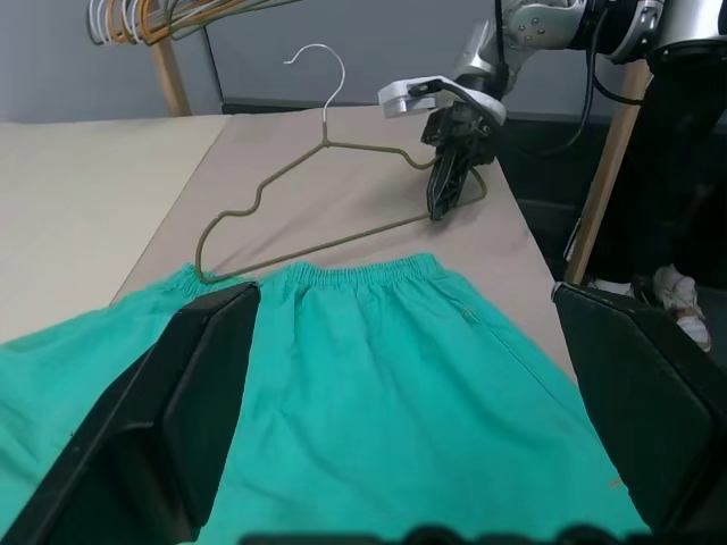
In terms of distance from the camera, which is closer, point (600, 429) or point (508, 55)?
point (600, 429)

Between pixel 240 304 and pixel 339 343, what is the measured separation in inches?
9.02

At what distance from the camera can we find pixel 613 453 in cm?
8.2

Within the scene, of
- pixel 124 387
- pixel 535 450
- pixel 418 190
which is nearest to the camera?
pixel 124 387

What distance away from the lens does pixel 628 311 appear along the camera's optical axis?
0.252ft

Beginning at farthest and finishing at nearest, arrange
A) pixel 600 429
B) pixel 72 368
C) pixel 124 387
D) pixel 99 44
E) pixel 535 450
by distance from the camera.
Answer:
1. pixel 99 44
2. pixel 72 368
3. pixel 535 450
4. pixel 600 429
5. pixel 124 387

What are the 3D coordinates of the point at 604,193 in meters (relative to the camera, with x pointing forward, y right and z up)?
(0.804, 0.438, 0.144)

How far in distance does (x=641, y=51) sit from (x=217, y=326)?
45.6cm

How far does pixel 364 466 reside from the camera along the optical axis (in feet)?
0.849

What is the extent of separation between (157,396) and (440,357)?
0.254 meters

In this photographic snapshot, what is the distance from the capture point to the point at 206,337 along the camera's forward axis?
0.073m

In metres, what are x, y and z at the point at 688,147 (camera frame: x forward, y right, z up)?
(0.845, 0.624, 0.242)

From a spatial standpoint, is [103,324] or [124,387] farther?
[103,324]

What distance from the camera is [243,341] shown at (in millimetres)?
93

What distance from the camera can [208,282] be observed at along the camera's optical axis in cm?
39.1

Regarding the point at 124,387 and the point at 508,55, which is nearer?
the point at 124,387

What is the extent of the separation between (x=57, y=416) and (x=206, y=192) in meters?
0.310

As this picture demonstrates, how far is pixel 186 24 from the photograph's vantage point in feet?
2.138

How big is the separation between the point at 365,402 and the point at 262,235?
0.233 m

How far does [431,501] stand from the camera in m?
0.241

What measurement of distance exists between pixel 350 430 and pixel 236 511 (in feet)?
0.252

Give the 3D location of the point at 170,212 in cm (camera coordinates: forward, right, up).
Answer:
(50.6, -21.7, 6.8)

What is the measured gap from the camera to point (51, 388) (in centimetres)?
30.8
